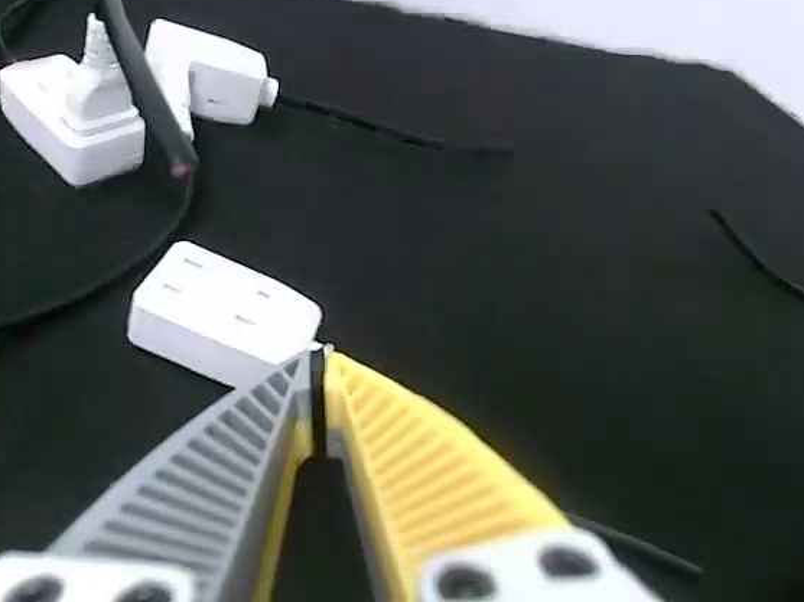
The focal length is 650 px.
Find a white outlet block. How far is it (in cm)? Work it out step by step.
Pixel: (223, 316)
Edge pixels: (199, 372), (246, 267)
Size in the image = √((246 − 199)² + (372 − 267)²) = 115 px
True size ≈ 3.3 cm
Distance from the camera = focal length × true size / size in the image = 650 × 3.3 / 115 = 18.7 cm
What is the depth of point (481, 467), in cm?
9.5
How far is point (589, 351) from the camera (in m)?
0.262
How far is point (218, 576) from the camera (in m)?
0.076
